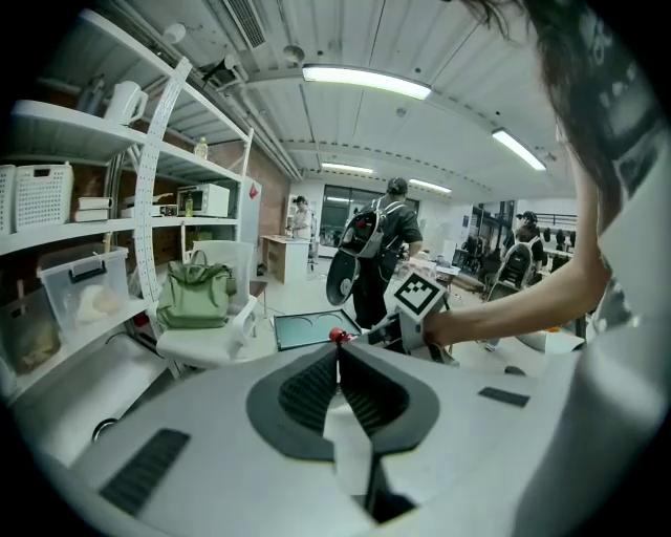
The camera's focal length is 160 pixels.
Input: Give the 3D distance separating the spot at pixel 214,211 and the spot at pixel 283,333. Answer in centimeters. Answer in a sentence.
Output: Taking depth into account, the spot at pixel 214,211 and the spot at pixel 283,333 are 123.2 cm apart.
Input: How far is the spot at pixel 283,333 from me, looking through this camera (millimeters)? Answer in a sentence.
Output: From the viewpoint of this photo, the spot at pixel 283,333 is 403 mm away.
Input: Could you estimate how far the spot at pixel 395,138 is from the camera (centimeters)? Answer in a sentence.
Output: The spot at pixel 395,138 lies at roughly 233.9 cm from the camera.
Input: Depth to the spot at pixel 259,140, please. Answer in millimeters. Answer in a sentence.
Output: Seen from the camera, the spot at pixel 259,140 lies at a depth of 2097 mm.
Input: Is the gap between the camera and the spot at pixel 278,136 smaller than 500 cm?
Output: Yes
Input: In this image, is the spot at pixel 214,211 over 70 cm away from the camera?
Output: Yes
